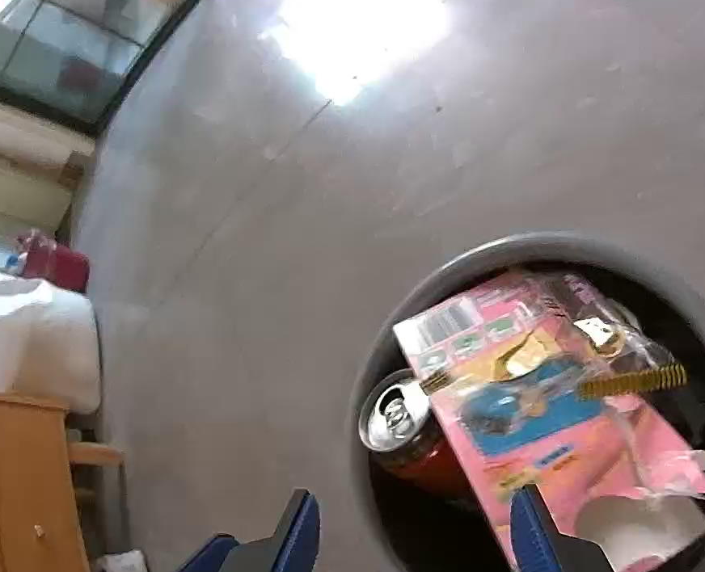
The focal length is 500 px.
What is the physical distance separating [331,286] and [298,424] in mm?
194

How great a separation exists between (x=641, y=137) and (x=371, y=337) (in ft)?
1.31

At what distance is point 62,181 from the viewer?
1902mm

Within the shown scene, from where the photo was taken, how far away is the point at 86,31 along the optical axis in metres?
1.67

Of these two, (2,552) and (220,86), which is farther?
(220,86)

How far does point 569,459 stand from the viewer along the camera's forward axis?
18.5cm

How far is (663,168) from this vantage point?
0.44m

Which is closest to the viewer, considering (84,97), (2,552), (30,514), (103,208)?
(2,552)

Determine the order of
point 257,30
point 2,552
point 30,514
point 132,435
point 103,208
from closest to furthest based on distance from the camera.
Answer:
1. point 2,552
2. point 30,514
3. point 132,435
4. point 257,30
5. point 103,208

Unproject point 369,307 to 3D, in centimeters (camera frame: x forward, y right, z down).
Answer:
(63.1, 2.1, 2.7)

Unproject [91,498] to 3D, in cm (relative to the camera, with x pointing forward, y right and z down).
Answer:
(106.5, -68.8, 50.3)

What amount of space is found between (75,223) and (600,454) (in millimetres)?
2014

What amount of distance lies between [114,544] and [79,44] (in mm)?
1885

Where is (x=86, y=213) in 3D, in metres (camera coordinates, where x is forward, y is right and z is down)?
(1.675, -0.996, -0.310)

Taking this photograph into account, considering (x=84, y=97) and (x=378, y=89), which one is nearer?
(x=378, y=89)

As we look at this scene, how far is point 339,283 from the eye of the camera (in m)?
0.68

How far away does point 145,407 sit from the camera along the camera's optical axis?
96.6 cm

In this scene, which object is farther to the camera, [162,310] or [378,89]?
[162,310]

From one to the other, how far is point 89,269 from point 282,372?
1086mm

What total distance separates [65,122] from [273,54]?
1.37m

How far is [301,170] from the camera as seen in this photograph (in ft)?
2.67

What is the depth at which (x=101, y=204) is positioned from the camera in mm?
1561

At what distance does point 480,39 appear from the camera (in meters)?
0.65
